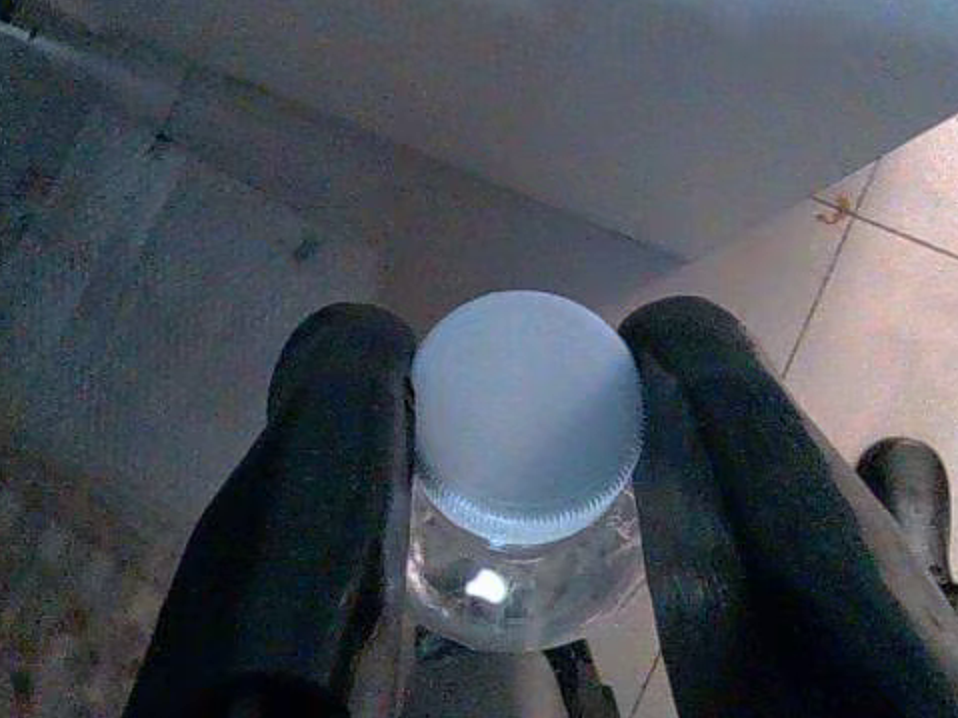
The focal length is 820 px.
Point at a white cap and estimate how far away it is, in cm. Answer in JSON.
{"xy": [527, 385], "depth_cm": 8.9}
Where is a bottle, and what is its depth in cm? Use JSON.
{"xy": [527, 555], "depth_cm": 10.0}
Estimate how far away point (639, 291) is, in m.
0.674
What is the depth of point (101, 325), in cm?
73.0
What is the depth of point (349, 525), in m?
0.063
